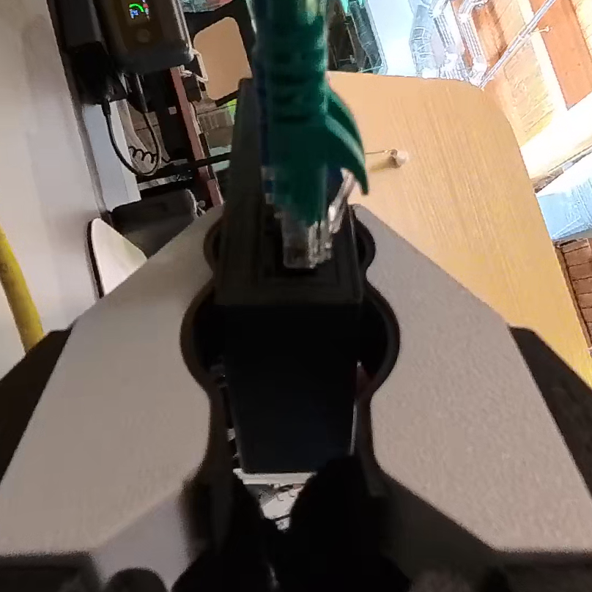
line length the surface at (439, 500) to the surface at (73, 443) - 1.8 inches.
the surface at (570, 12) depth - 164.6 inches.
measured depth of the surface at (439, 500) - 2.7 inches.
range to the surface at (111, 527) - 2.6 inches.
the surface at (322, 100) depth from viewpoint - 3.1 inches.
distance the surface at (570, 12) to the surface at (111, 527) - 198.0 inches.
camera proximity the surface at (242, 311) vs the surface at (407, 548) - The surface at (407, 548).
